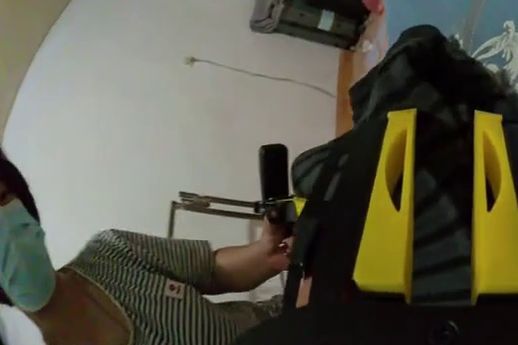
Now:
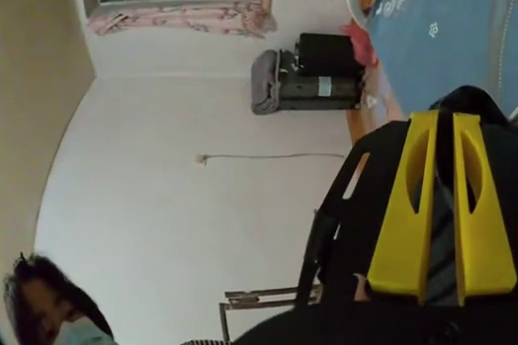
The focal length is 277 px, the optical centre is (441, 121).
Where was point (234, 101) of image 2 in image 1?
[234, 13]
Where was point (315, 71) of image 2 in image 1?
[321, 3]
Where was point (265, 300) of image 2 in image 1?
[216, 207]
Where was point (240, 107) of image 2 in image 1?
[239, 20]
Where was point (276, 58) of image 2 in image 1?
out of view
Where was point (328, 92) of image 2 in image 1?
[328, 27]
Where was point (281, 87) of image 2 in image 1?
[283, 10]
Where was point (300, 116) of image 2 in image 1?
[295, 43]
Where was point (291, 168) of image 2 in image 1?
[273, 90]
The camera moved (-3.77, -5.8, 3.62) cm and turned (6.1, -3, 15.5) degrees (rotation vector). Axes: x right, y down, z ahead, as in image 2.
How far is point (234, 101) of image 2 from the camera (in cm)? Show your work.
Same point in image 1: (234, 13)
Lens distortion: too large to triangulate
Estimated depth ≈ 248.4 cm
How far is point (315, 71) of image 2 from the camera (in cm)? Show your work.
Same point in image 1: (321, 3)
Lens distortion: too large to triangulate
Estimated depth ≈ 260.4 cm
